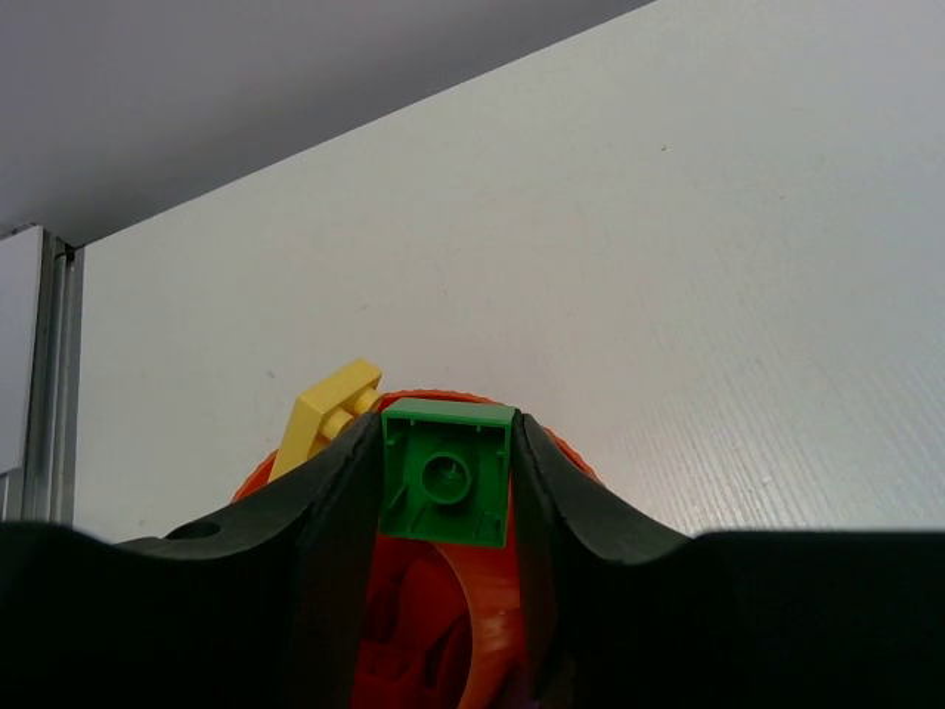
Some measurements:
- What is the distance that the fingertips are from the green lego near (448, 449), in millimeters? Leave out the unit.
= 14
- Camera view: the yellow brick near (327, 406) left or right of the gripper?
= left
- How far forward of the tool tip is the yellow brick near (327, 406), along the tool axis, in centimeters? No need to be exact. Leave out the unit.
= 1
